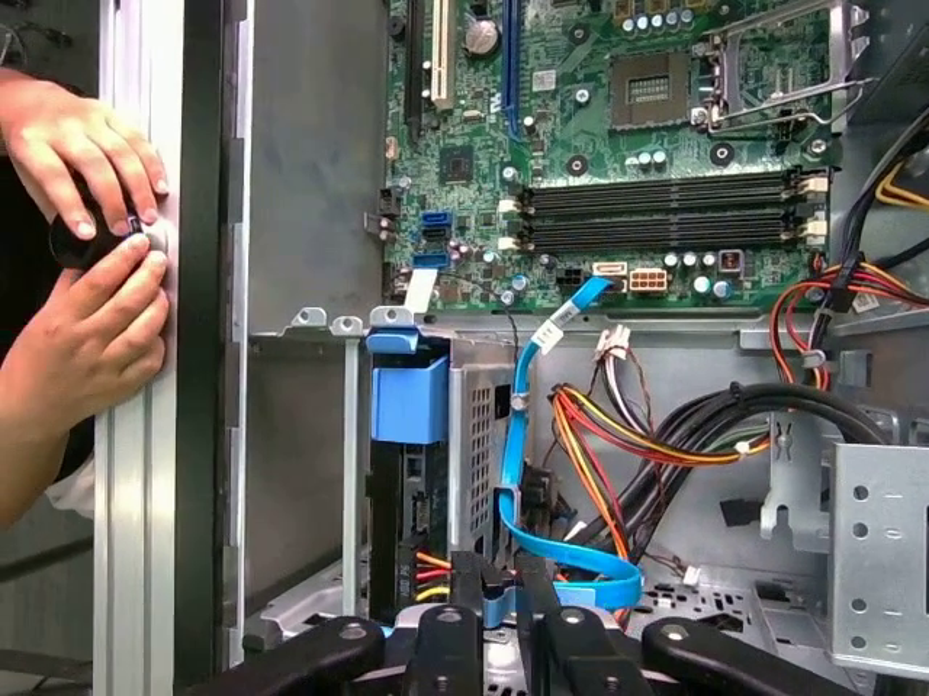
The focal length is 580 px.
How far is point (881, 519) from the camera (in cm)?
15.1
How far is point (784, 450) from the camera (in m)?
0.25
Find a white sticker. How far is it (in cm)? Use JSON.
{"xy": [424, 279], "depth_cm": 29.1}
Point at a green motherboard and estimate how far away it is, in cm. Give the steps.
Pixel: (566, 166)
Edges: (386, 155), (838, 155)
Apparent size = 838 - 386 = 452 px
Real size ~ 24.7 cm
Depth = focal length * real size / apparent size = 580 * 24.7 / 452 = 31.7 cm
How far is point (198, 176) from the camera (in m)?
0.21
